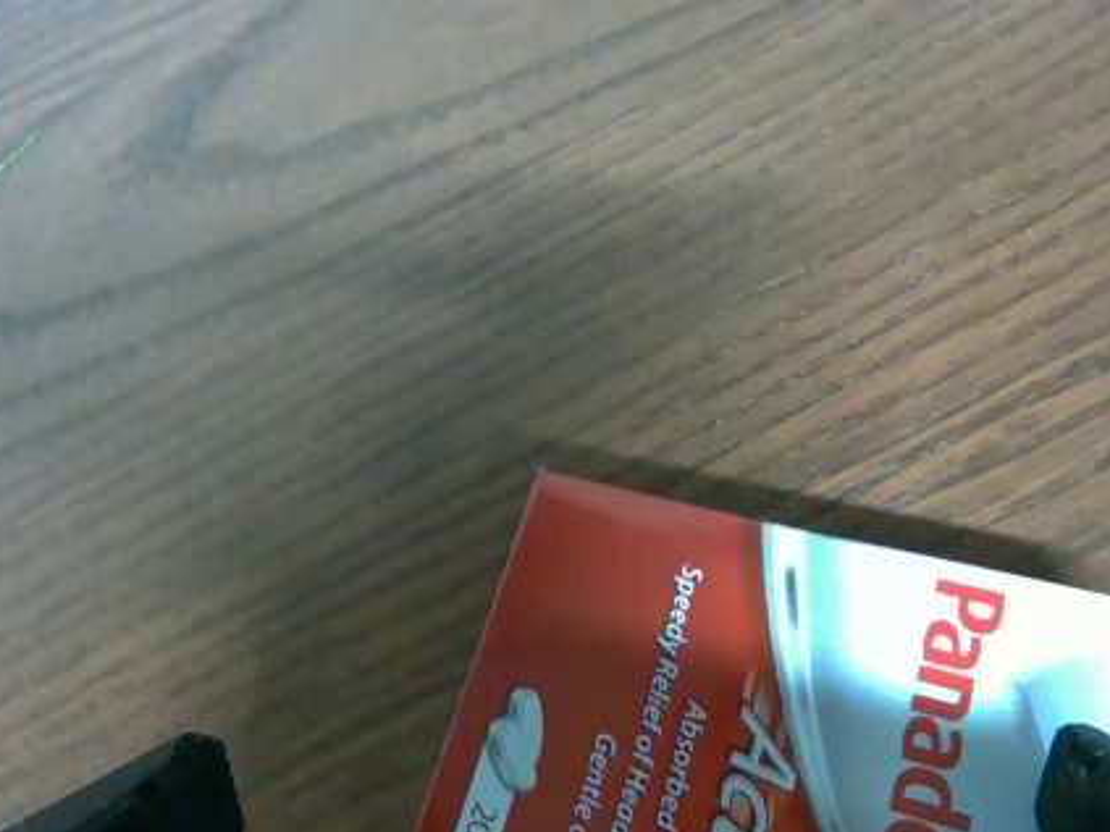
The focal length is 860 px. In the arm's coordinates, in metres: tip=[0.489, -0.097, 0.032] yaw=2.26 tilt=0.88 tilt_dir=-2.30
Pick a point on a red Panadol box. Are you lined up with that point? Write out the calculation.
Red Panadol box: at (772, 696)
Where the gripper would land if lowered vertically: (620, 781)
Gap right in the picture ≈ 0.018 m
Gap up in the picture ≈ 0.010 m
Picture right, in the arm's axes = (cos(yaw), sin(yaw)) = (cos(2.26), sin(2.26)) = (-0.636, 0.772)
Picture up, in the arm's axes = (-sin(yaw), cos(yaw)) = (-0.772, -0.636)
Move = gap right * picture right + gap up * picture up = 0.018 * (-0.636, 0.772) + 0.010 * (-0.772, -0.636) = (-0.019, 0.008) m
New position = tip + move = (0.489, -0.097) + (-0.019, 0.008) = (0.470, -0.089) m
Distance to move = sqrt((-0.019)^2 + 0.008^2) = 0.021 m
Lined up (within 0.02 m)? 0.021 >= 0.02, so no
